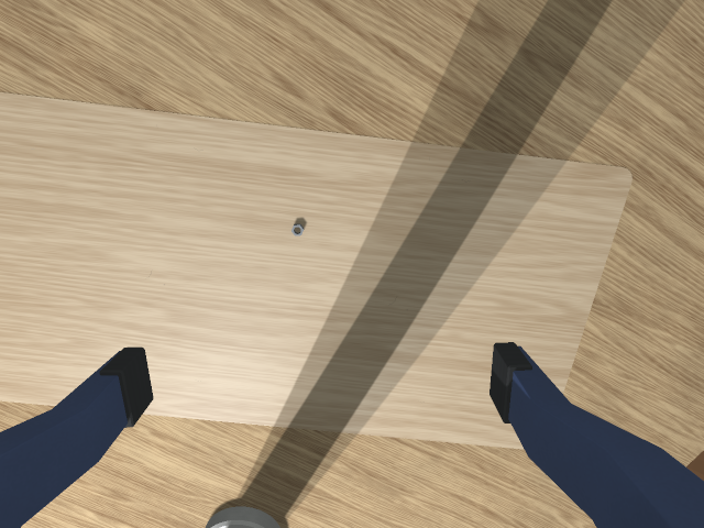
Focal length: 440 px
Query: Estimate the true distance between point 493,321 and the nut @ 297,233. Give it in m.
Result: Approx. 0.202 m.
Query: hey which is further back, the nut @ 297,233 or point 199,521
Result: Point 199,521.
Query: When you look at this picture and think about how far things are from the camera, which would you say is nearer, point 703,477 or point 466,492?
Result: Point 466,492.
Query: Find out if point 242,107 is farther than 0.9 m from the camera
Yes or no?
Result: No.
Query: Please report the distance between the lens and point 474,65. Give it in m.
Result: Approx. 0.348 m.
Query: So how far away from us is point 272,218 in this picture, in m?
Result: Approx. 0.388 m.
